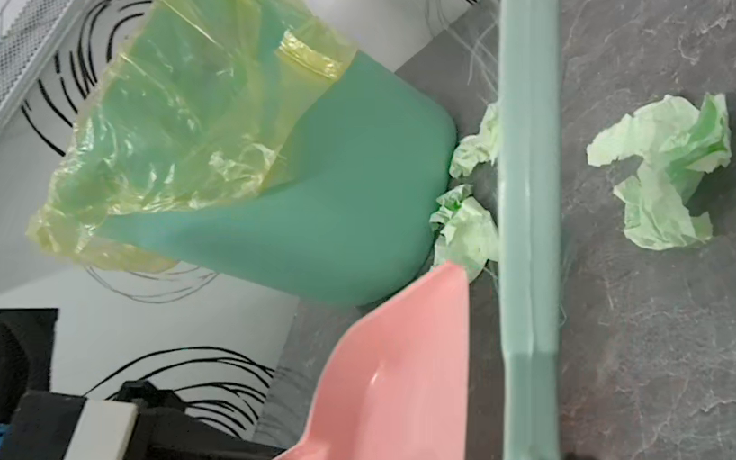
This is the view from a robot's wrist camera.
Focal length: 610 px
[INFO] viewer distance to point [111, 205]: 46.3 cm.
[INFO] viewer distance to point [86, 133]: 43.6 cm.
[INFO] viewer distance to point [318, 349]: 69.1 cm.
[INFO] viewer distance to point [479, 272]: 44.4 cm.
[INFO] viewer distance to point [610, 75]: 38.5 cm.
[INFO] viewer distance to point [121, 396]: 41.6 cm.
